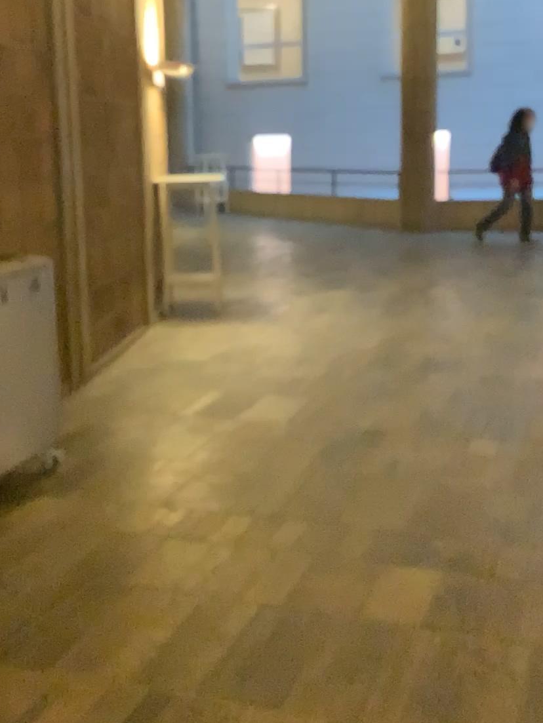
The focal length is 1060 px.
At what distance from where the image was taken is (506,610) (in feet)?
11.4

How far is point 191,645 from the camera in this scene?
10.7 feet

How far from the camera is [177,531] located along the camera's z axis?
13.6 ft

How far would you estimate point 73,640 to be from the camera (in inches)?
130

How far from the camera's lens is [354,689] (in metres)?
3.01

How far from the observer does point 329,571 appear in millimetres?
3787

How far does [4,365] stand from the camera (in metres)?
4.66

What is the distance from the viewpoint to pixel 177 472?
481 cm

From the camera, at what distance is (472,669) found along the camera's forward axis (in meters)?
3.11
